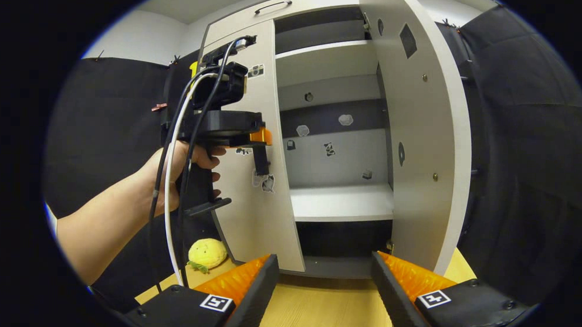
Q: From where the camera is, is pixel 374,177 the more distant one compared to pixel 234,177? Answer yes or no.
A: Yes.
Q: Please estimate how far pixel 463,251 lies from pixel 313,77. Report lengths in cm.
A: 109.5 cm.
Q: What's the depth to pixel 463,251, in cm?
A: 51.3 cm.
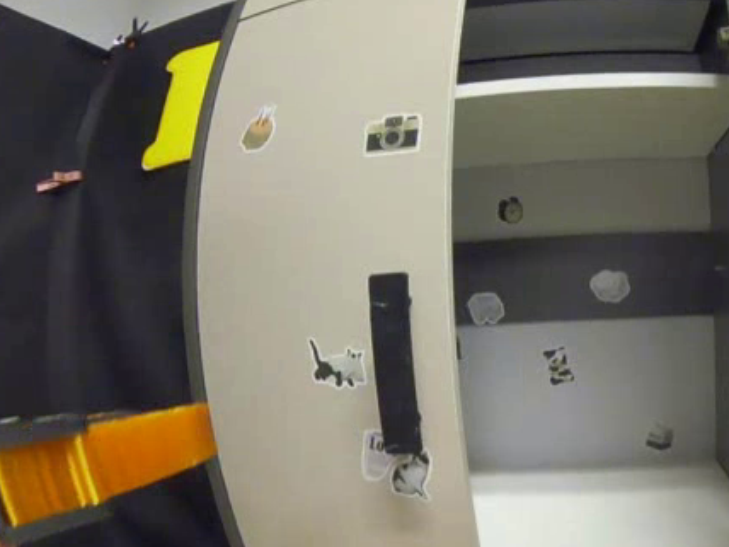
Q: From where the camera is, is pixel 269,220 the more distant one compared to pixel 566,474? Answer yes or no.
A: No.
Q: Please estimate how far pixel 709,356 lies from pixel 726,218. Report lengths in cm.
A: 19.1 cm.
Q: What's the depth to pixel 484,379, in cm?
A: 63.1 cm.
